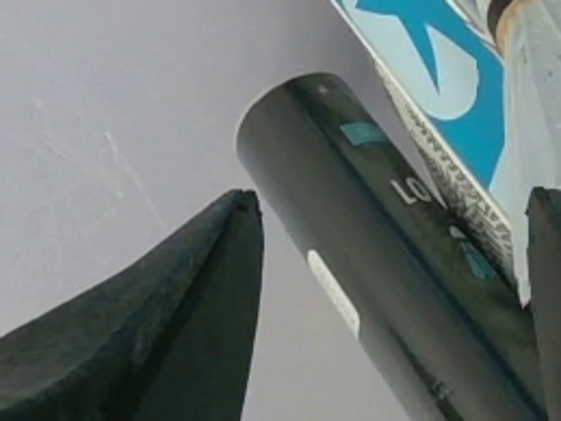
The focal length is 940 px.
Depth estimate for the point at (302, 22), please. Use inches. Round it. Digits only.
20
Depth estimate for the point at (170, 302), please. Use inches. Round it. Digits only.
4
Depth estimate for the point at (27, 142), please. Use inches. Round it. Digits only.
19
Depth estimate for the point at (412, 24), please. Use inches. Round it. Digits only.
12
Depth estimate for the point at (31, 268), please. Use inches. Round it. Digits only.
19
Depth estimate for the point at (124, 222), please. Use inches. Round it. Digits only.
20
What distance separates the point at (211, 35) from the camera? Use inches. Round it. Digits only.
20
